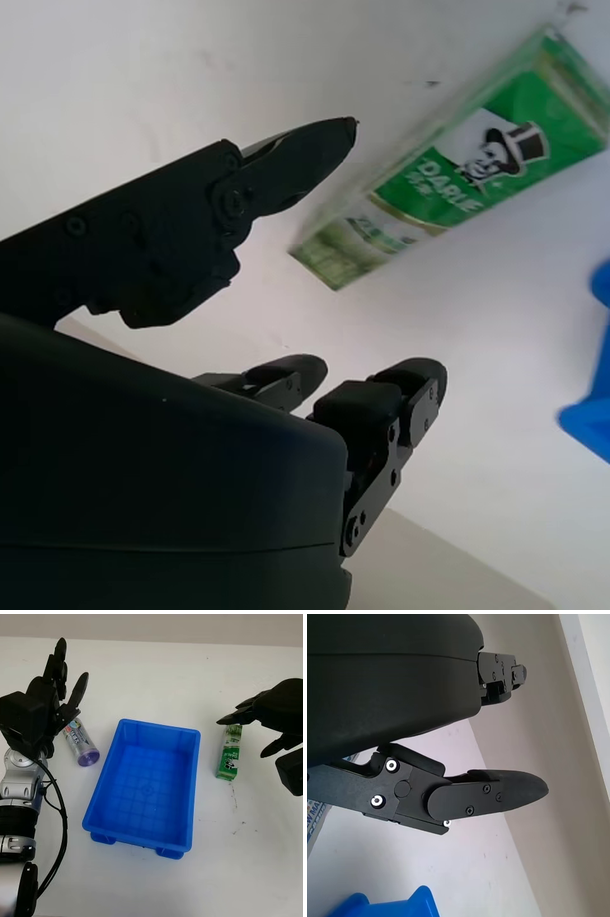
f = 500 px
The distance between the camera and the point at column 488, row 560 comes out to 459mm.
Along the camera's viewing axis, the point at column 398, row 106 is 183mm out.
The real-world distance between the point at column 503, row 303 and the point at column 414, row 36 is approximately 118mm.
